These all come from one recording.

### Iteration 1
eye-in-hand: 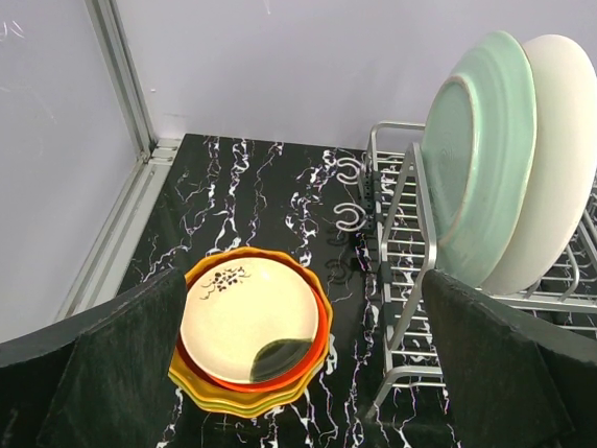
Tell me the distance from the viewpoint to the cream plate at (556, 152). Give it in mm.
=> 228 mm
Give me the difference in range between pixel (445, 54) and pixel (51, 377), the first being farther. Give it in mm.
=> 530 mm
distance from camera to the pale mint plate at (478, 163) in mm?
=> 254 mm
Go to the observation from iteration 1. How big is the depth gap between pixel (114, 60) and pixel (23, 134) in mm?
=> 160 mm

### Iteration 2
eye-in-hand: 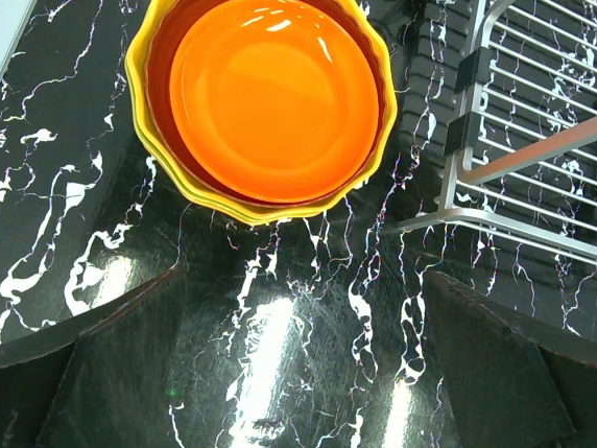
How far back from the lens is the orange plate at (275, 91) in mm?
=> 297 mm
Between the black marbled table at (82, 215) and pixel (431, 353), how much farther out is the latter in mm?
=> 62 mm
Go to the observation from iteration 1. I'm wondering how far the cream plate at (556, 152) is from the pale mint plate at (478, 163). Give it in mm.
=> 43 mm
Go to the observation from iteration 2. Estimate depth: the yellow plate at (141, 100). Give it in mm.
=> 271 mm
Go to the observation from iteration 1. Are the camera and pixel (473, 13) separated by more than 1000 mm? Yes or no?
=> No
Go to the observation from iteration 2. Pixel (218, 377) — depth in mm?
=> 320 mm
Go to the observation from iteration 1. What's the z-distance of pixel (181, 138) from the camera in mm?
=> 773 mm
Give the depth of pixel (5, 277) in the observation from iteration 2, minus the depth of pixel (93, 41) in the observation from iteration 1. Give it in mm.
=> -297 mm
